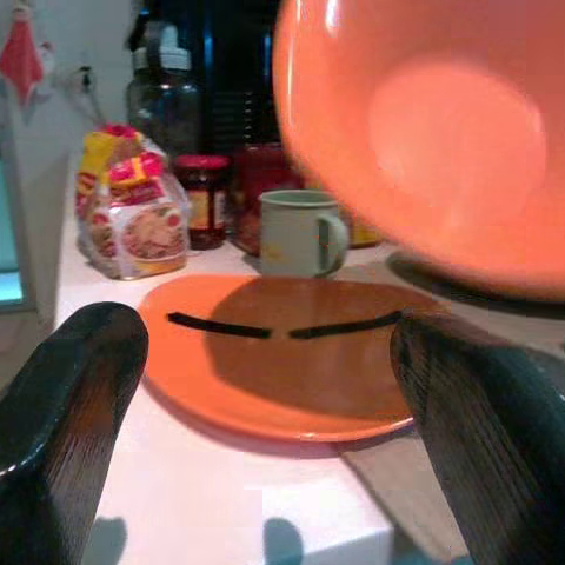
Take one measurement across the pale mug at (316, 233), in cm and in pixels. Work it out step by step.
Actual size ≈ 8.6 cm
Endpoints: (261, 233), (349, 233)
Size in pixels = 349 - 261 = 88 px
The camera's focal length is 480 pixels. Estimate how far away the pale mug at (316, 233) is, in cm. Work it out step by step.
Distance = focal length * actual size / size in pixels = 480 * 8.6 / 88 = 46.9 cm
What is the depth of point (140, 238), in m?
0.475
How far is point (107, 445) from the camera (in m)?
0.082
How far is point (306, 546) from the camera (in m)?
0.186
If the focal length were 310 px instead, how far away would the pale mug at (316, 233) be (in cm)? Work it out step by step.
Distance = focal length * actual size / size in pixels = 310 * 8.6 / 88 = 30.3 cm
